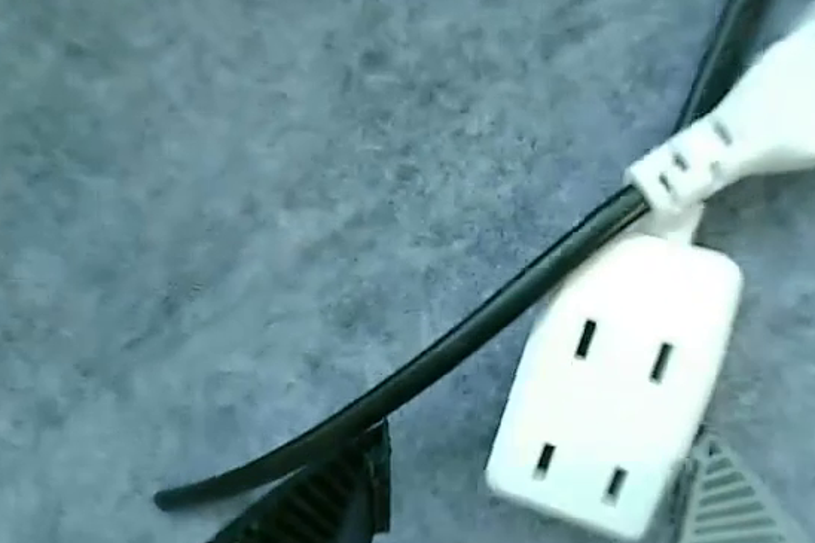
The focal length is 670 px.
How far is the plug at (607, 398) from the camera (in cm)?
10.8
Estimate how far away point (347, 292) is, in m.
0.136
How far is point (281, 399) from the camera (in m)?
0.147
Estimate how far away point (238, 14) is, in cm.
12.7
